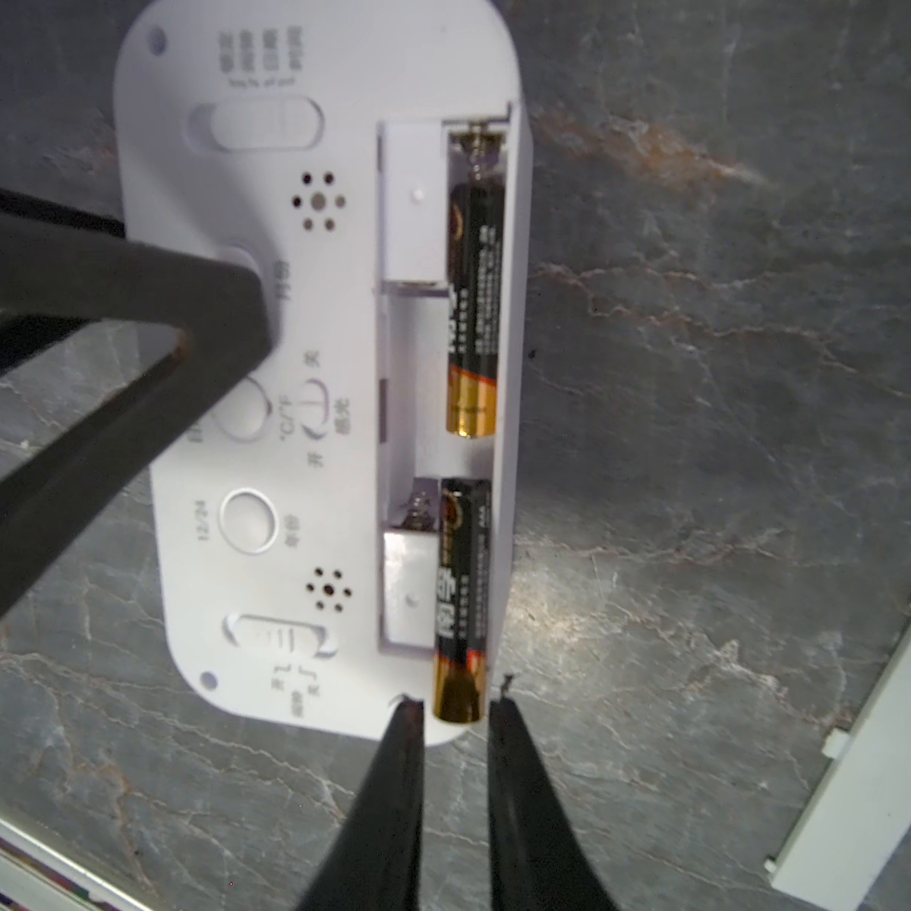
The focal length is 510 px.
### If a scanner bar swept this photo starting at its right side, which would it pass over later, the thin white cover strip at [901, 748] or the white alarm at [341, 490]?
the white alarm

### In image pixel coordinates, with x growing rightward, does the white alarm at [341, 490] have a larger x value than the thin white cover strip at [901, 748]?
no

